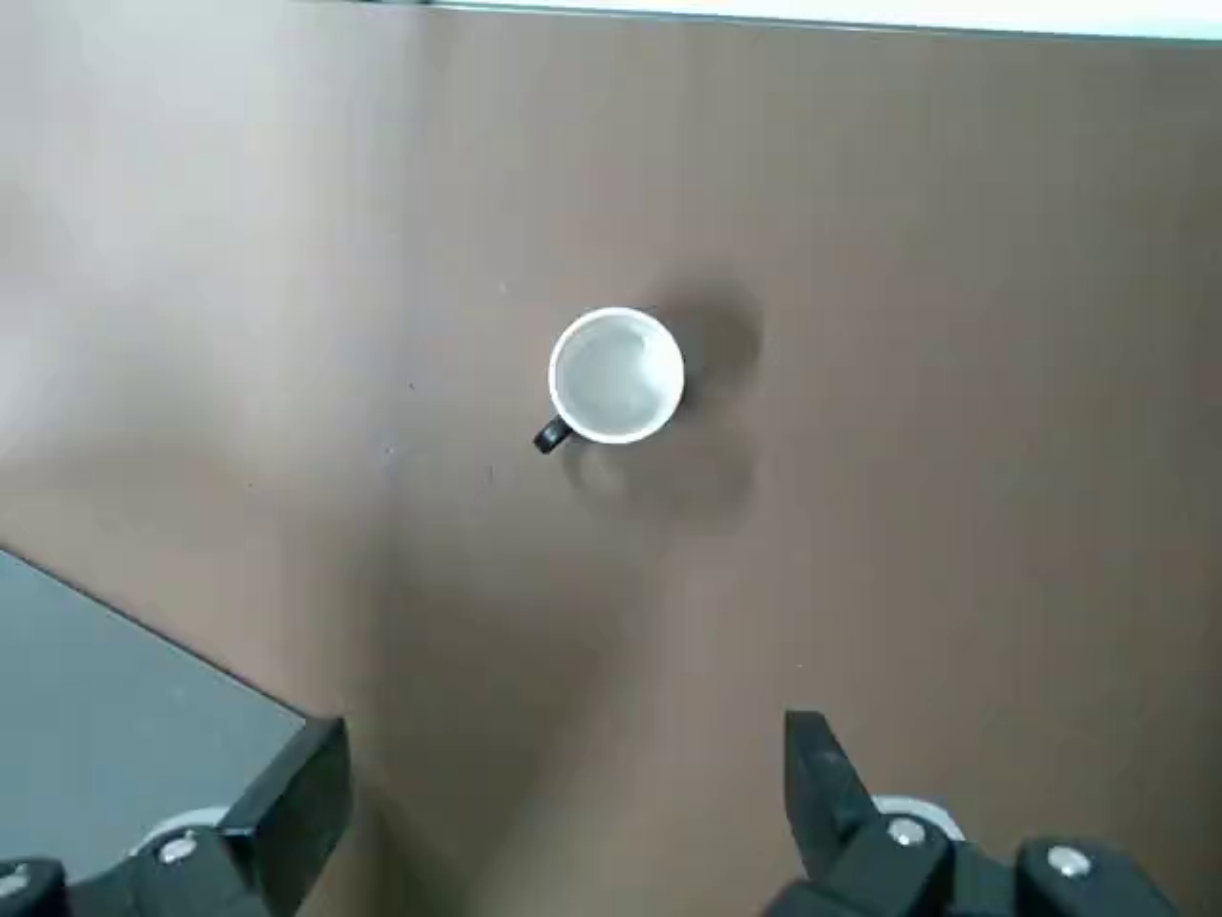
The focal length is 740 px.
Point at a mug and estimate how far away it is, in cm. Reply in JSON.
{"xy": [617, 375], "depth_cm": 59.7}
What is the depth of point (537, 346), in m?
0.601
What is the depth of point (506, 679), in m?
0.617
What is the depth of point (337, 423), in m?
0.600
